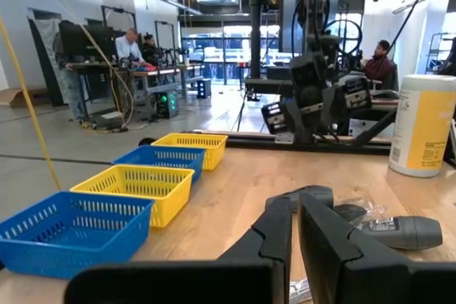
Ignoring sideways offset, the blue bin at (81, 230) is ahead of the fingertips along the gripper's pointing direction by 23.3 cm.
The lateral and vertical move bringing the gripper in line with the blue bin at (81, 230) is 27.8 cm left and 18.0 cm down.
